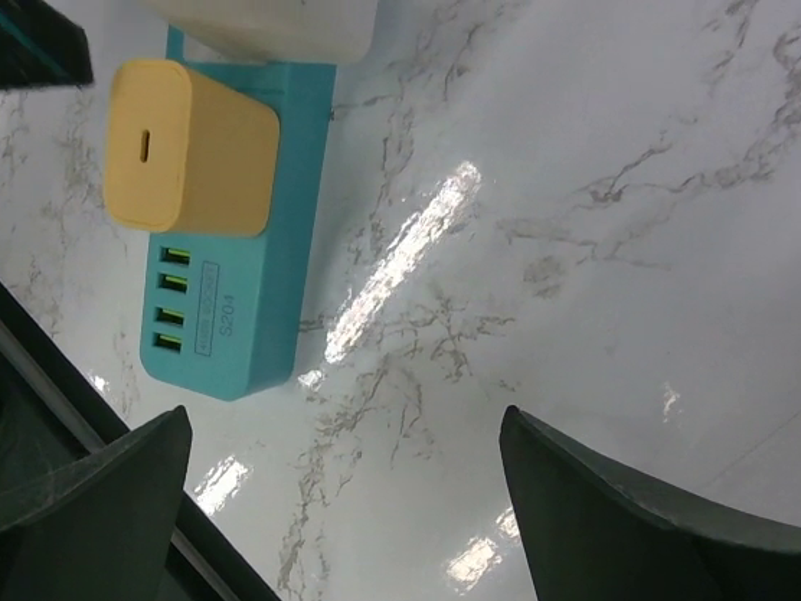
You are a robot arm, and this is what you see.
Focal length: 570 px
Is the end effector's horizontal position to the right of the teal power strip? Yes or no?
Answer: Yes.
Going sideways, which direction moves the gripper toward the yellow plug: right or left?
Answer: Left.
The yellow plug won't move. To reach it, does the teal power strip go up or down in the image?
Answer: Up.
